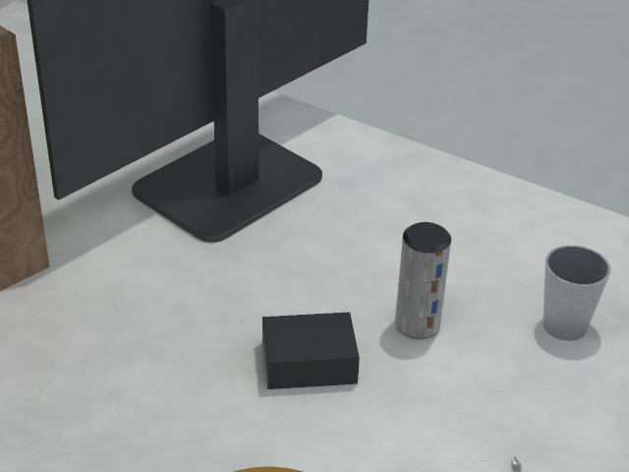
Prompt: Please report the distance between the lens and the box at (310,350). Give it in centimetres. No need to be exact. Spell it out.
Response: one hundred twenty-four centimetres

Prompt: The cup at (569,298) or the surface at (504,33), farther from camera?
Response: the surface at (504,33)

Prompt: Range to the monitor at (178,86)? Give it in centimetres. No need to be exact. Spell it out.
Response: one hundred thirty-eight centimetres

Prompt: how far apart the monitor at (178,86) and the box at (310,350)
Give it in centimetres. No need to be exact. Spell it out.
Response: thirty-seven centimetres

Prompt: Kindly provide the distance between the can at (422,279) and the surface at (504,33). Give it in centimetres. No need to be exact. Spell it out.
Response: two hundred eighty-one centimetres

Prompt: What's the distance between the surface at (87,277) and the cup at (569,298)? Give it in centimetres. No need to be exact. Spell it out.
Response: fifty-seven centimetres

